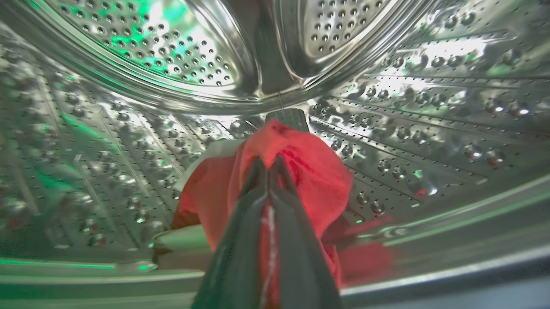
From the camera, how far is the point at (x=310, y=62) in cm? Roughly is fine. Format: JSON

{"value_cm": 34}

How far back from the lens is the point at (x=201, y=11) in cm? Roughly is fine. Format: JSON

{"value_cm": 27}

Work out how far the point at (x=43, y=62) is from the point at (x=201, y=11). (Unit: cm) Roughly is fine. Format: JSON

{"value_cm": 20}

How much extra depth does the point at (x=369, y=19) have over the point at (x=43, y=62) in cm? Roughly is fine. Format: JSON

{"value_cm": 7}

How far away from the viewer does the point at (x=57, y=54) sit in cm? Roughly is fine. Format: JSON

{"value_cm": 25}

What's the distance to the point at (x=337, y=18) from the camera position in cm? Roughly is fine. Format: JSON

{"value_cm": 30}

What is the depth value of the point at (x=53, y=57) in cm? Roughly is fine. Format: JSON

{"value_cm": 24}

